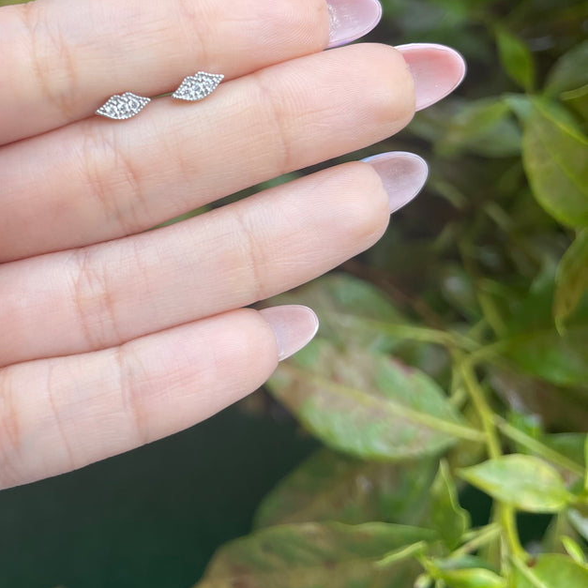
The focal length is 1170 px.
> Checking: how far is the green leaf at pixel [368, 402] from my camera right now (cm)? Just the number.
26.3
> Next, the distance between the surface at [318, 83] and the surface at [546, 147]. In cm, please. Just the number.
5.4
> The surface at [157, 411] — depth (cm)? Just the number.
23.8
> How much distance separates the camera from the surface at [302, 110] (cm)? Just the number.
23.6
